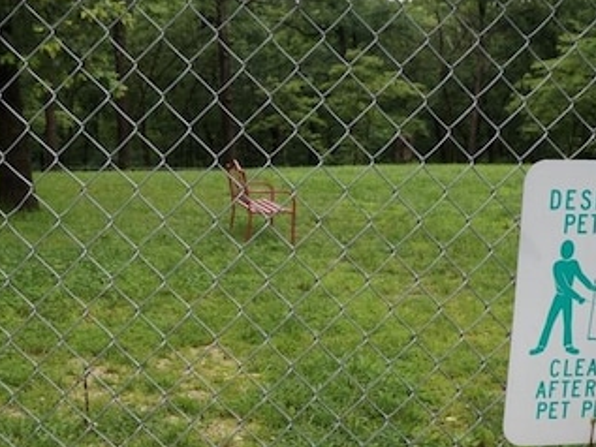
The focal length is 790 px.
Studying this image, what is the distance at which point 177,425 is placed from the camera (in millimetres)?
3379

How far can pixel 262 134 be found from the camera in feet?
95.6

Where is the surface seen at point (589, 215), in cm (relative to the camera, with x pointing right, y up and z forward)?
(59, 2, 170)

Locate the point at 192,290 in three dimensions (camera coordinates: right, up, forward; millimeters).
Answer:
(-784, -496, 5833)

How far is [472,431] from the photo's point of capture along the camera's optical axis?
11.1 ft

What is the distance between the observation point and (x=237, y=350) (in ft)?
15.2

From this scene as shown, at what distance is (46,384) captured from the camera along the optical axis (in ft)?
12.7

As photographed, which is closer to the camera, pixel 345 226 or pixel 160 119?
pixel 345 226

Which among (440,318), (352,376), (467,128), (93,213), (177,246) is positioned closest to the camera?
(352,376)

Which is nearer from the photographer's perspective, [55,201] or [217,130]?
[55,201]

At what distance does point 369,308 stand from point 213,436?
2.40 metres

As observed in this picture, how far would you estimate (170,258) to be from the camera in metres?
6.75

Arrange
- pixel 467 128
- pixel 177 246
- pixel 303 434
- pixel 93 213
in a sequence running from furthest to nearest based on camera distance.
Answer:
1. pixel 467 128
2. pixel 93 213
3. pixel 177 246
4. pixel 303 434

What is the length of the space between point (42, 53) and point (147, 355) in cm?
597

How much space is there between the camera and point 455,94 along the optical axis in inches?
1204

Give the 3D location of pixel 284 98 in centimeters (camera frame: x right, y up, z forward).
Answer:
(-41, 369, 2346)

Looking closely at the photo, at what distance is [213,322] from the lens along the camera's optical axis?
16.8 ft

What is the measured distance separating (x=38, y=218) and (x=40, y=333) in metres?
4.60

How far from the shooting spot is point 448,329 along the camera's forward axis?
5211 mm

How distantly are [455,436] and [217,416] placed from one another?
1.03 m

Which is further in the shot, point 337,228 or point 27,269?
point 337,228

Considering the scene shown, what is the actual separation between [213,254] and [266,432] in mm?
3807

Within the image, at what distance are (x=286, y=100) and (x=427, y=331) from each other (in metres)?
19.2
